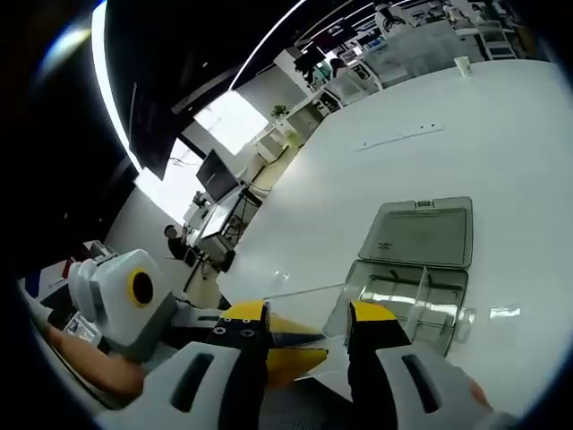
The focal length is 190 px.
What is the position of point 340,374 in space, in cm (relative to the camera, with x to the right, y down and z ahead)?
(5.7, 22.0, 19.3)

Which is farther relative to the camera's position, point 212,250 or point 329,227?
point 212,250

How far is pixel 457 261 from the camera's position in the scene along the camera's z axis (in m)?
0.16

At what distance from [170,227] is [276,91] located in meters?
4.54

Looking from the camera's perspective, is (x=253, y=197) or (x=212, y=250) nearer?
(x=253, y=197)

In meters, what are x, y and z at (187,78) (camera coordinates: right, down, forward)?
(-2.297, -2.846, 2.504)

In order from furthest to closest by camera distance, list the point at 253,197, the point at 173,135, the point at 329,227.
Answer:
the point at 253,197
the point at 173,135
the point at 329,227

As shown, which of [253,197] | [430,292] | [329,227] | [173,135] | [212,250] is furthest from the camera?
[212,250]

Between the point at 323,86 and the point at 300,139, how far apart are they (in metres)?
1.97

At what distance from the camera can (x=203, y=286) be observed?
9.602 feet

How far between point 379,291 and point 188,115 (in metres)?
5.05

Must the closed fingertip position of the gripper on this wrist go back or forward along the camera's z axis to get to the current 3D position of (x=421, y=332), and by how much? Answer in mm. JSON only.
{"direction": "forward", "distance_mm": 35}

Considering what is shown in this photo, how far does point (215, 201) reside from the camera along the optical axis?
3.546 feet

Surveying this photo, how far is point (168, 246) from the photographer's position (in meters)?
2.94

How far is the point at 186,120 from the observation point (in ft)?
11.58

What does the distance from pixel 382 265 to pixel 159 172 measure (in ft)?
3.82

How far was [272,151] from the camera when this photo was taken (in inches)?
169.38

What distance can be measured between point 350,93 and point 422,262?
7.348 ft

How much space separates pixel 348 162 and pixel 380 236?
13.42 inches

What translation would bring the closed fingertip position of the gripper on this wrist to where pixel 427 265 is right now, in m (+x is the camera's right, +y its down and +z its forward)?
(0.138, 0.000, 0.051)

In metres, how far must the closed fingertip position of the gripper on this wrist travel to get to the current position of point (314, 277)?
0.24

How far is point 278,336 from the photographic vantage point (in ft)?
0.37

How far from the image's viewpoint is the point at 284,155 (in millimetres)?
4209

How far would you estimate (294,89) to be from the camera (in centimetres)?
481.0

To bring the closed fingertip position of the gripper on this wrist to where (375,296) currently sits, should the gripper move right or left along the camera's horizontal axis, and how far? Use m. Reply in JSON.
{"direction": "right", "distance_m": 0.099}

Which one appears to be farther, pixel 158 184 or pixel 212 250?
pixel 158 184

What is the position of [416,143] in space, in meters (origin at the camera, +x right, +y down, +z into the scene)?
(0.287, -0.183, 0.374)
